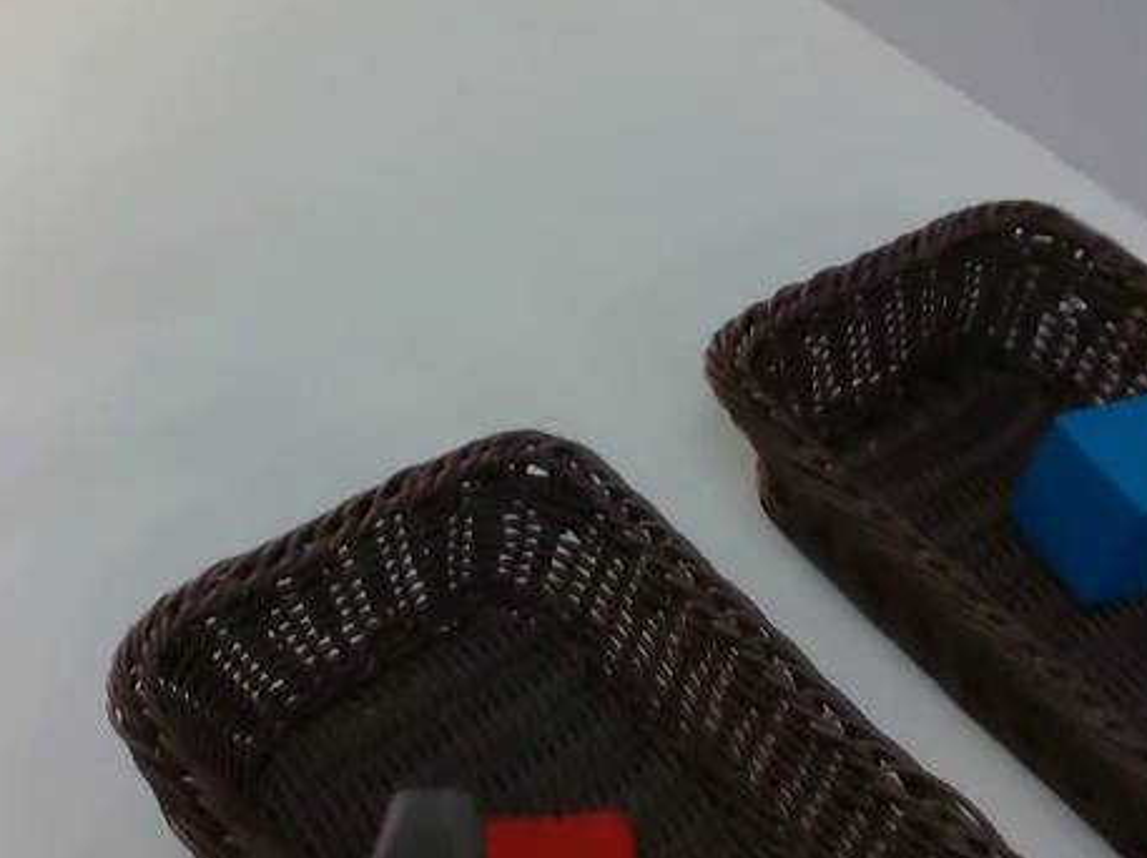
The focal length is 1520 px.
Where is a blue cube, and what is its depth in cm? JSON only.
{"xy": [1115, 497], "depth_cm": 53.2}
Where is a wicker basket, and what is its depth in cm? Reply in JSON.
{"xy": [493, 625], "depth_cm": 55.4}
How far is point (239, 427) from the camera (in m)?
0.63
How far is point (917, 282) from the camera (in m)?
0.61
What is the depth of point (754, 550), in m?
0.60
